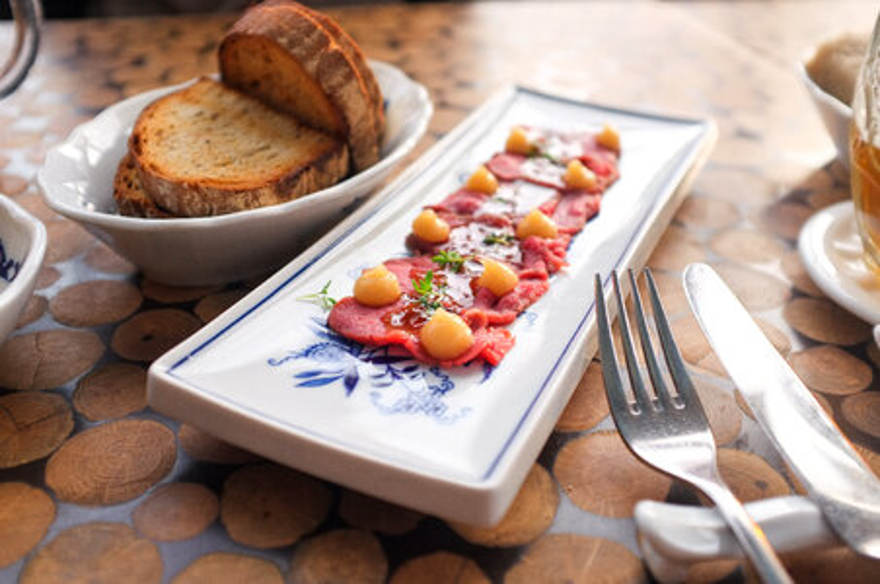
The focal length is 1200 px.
> how far away is the white ceramic dish seen at column 405, row 398 from the camera in this shot
[cm]
52.4 cm.
> distance camera pixel column 460, row 292
[cm]
59.1 cm.
> Pick the farther one: pixel column 752, row 450 or the toasted bread slice seen at column 228, row 152.
The toasted bread slice seen at column 228, row 152.
> Report the depth value at the white ceramic bowl seen at column 217, row 234. [cm]
60.2 cm.
> Tell me the distance between the camera and pixel column 764, row 248. [cm]
68.5 cm.
